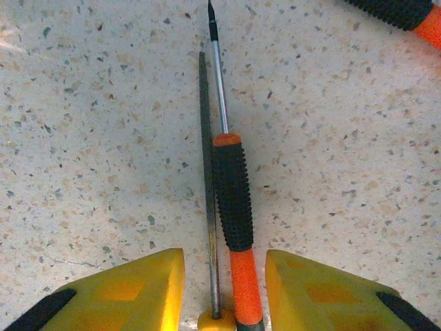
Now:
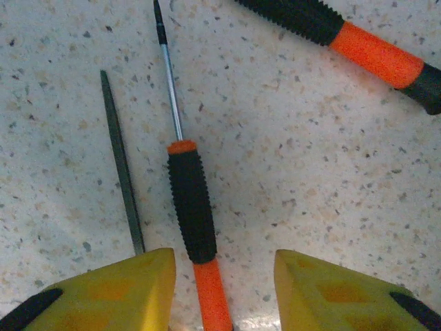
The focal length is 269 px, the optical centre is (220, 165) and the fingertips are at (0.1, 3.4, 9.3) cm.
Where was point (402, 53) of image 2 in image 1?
out of view
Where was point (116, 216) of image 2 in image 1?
[180, 194]
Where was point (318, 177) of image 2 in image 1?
[381, 170]
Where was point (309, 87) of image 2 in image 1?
[380, 79]
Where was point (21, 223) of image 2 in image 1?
[95, 193]
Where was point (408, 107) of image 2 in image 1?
out of view
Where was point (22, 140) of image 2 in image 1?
[101, 117]
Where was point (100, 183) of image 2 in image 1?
[168, 161]
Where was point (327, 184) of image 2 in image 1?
[390, 178]
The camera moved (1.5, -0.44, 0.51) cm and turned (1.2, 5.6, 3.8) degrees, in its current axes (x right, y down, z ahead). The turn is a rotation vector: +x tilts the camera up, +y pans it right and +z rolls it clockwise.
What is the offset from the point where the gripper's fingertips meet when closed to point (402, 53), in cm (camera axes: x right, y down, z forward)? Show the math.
Same point in image 1: out of view, so can't triangulate
Estimated depth ≈ 9.4 cm
Right of the camera = (x − centre x) × depth ÷ focal length = (402 − 220) × 9.4 ÷ 269 = 6.4 cm
Down from the camera = (y − centre y) × depth ÷ focal length = (53 − 165) × 9.4 ÷ 269 = -3.9 cm
From the fingertips = (right, down, depth) − fingertips = (6.4, -3.9, 9.4) − (0.1, 3.4, 9.3) = (6.3, -7.3, 0.1) cm
Would the fingertips close on that exact spot? no
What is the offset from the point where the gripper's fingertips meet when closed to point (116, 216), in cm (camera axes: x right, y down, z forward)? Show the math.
Same point in image 1: (180, 194)
Lens distortion: small
With the camera's turn undone = (180, 194) rotated by (-1.2, -5.6, -3.8) degrees = (155, 204)
Shift in x = 155 − 116 = 39 px
Pixels from centre = 155 − 220 = -65 px
Depth = (focal length × move right − pixels from centre × move ahead) ÷ shift = (269 × 1.5 − (-65) × 0.51) ÷ 39 = (403.5 − (-33.15)) ÷ 39 = 436.65 ÷ 39 = 11.2 cm
Right of the camera = (x − centre x) × depth ÷ focal length = (116 − 220) × 11.2 ÷ 269 = -4.3 cm
Down from the camera = (y − centre y) × depth ÷ focal length = (216 − 165) × 11.2 ÷ 269 = 2.1 cm
From the fingertips = (right, down, depth) − fingertips = (-4.3, 2.1, 11.2) − (0.1, 3.4, 9.3) = (-4.4, -1.3, 1.9) cm
Would the fingertips close on that exact spot? no
